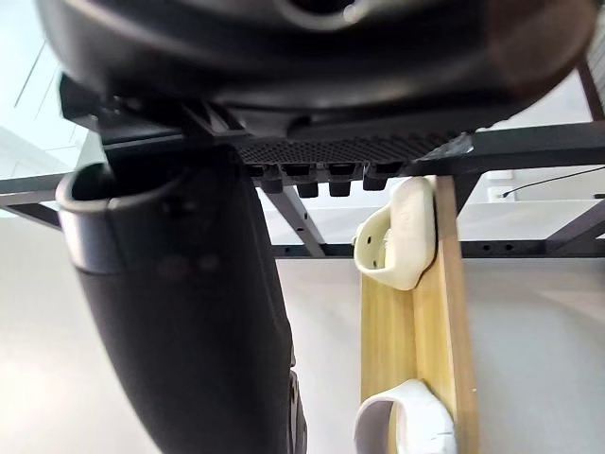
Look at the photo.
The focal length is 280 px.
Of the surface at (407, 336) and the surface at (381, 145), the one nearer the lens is the surface at (381, 145).
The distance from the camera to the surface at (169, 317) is 5 centimetres.
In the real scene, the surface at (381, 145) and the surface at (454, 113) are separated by 2 centimetres, point to point.
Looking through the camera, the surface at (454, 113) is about 5 centimetres away.
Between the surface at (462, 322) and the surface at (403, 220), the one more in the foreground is the surface at (462, 322).
